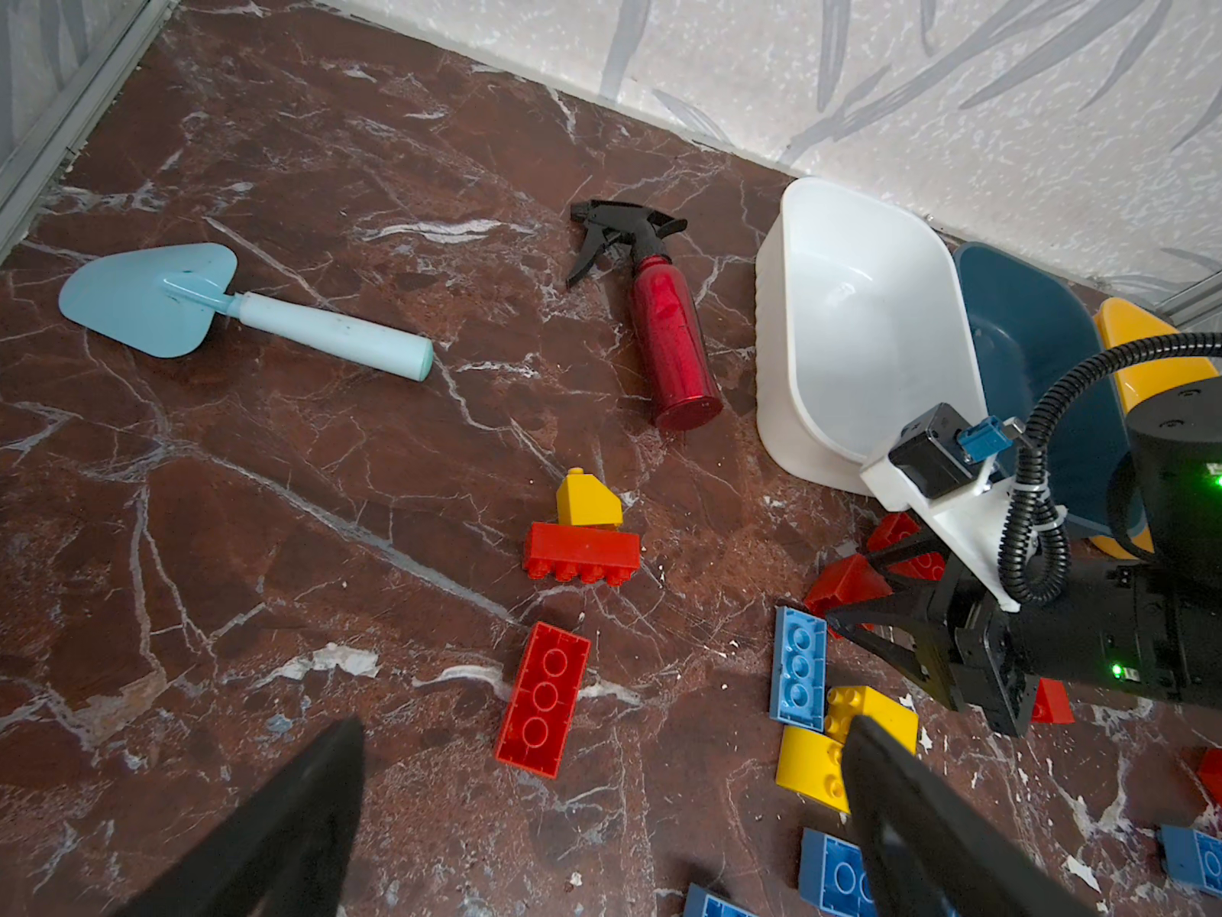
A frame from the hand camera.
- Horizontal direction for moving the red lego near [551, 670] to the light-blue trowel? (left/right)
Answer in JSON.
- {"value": "left"}
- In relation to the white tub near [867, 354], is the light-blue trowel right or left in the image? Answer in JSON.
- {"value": "left"}
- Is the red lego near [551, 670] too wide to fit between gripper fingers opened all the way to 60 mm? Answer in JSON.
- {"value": false}
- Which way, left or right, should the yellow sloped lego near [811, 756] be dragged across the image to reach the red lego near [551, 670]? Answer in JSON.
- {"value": "left"}
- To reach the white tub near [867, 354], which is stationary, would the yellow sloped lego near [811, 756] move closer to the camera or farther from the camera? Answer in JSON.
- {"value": "farther"}
